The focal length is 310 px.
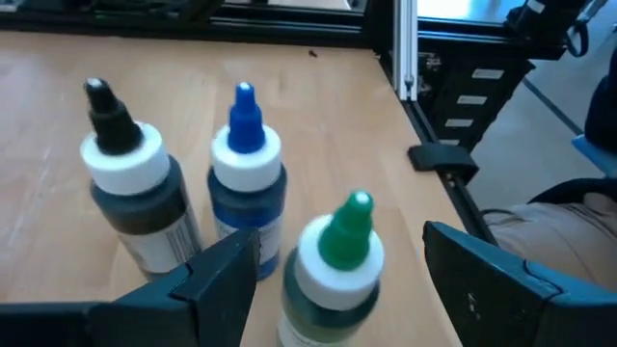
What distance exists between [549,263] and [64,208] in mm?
534

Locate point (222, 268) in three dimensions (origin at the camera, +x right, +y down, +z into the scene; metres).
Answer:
(-0.021, 0.021, 0.073)

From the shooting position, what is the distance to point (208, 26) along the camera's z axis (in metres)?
0.35

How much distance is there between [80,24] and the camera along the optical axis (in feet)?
1.08

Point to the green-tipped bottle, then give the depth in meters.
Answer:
[337, 260], 0.088 meters

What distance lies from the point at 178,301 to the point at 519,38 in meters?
0.50

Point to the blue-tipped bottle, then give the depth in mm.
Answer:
(248,164), 113 mm

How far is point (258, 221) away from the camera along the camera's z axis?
5.09 inches

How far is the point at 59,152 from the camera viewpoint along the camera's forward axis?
22.3 centimetres

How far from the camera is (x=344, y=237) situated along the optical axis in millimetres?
84

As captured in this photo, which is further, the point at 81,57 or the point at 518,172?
the point at 518,172

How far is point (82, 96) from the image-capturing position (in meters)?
0.27

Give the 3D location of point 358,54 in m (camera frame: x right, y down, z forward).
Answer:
(0.056, -0.145, 0.369)

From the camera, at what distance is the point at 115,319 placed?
1.57 inches

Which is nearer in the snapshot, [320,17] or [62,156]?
[62,156]

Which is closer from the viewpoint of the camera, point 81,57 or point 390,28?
point 81,57

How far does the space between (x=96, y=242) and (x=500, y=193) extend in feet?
4.00

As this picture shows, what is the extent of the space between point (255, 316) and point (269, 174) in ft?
0.29

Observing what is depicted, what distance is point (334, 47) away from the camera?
375mm
